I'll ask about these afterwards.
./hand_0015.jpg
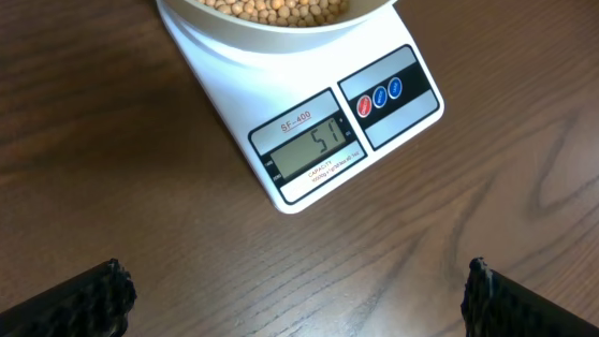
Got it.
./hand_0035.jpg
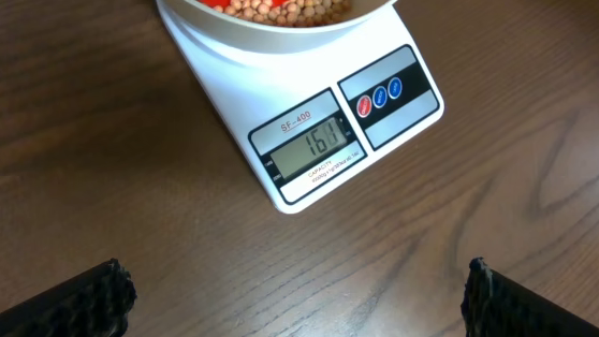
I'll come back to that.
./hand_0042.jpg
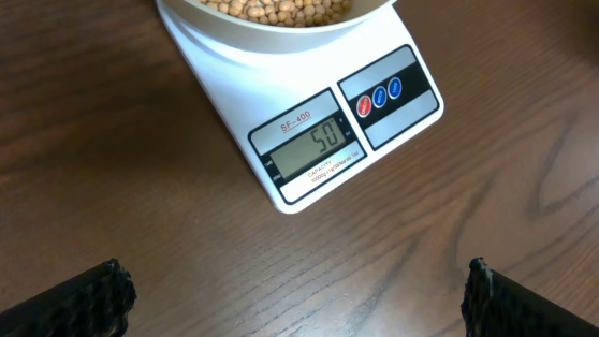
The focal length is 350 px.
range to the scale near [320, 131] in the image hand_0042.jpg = 0.236 m
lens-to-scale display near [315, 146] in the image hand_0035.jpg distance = 0.234 m
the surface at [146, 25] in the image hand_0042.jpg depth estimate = 0.229 m
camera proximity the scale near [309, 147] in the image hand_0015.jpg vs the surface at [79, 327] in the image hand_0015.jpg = the surface at [79, 327] in the image hand_0015.jpg
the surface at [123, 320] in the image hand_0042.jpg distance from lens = 0.096 m
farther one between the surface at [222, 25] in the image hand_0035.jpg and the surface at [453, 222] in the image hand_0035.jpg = the surface at [453, 222] in the image hand_0035.jpg
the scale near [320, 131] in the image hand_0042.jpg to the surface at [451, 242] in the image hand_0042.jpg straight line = 0.135 m
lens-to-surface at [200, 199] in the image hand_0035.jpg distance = 0.223 m
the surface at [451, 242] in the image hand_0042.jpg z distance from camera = 0.268 m
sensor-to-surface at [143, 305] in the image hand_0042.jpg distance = 0.207 m
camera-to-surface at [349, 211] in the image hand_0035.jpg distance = 0.250 m
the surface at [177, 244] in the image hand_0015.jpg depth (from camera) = 0.217 m
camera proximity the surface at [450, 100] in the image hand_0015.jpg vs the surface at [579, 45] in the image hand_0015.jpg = the surface at [450, 100] in the image hand_0015.jpg
